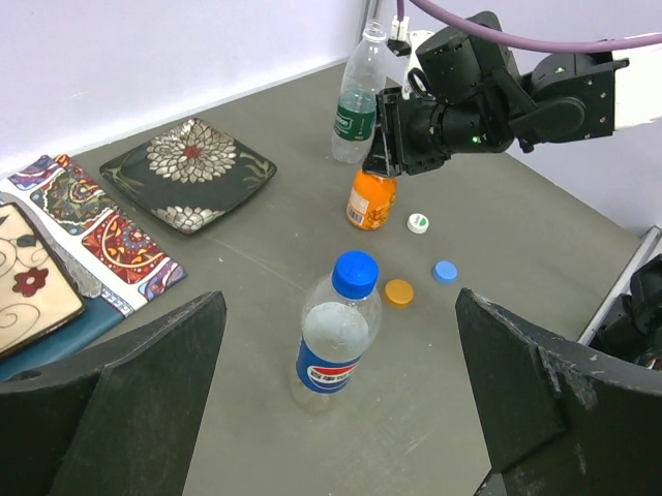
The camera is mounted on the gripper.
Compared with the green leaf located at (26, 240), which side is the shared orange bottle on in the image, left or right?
right
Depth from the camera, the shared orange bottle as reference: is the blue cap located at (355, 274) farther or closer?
closer
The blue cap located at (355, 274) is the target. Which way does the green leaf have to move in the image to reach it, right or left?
right
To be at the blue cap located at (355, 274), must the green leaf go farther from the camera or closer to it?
closer
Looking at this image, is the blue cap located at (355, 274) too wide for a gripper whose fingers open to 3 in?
no
